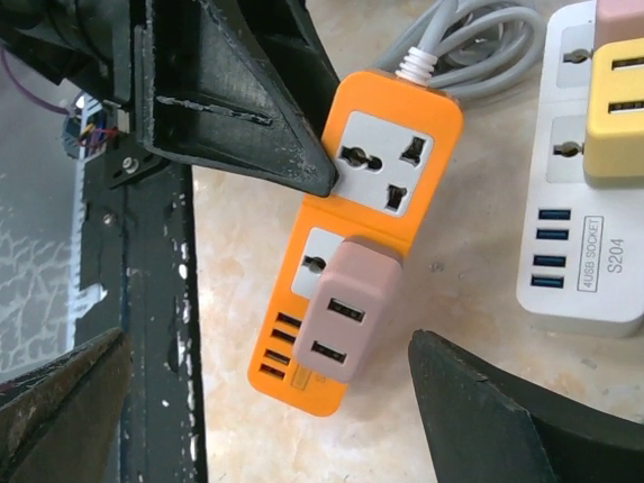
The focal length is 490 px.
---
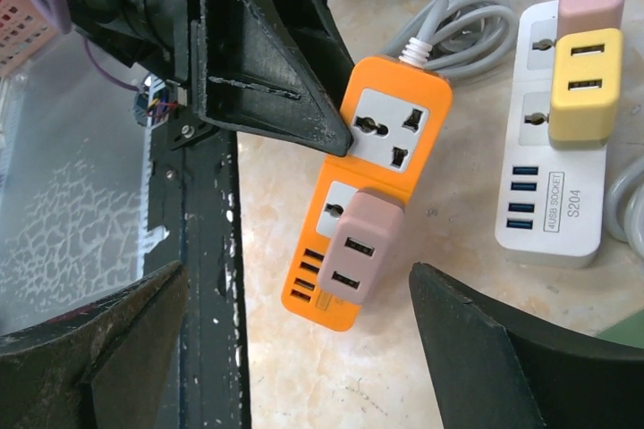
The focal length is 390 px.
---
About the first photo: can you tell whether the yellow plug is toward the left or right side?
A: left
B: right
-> B: right
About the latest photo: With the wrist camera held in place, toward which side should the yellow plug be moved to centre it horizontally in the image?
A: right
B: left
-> B: left
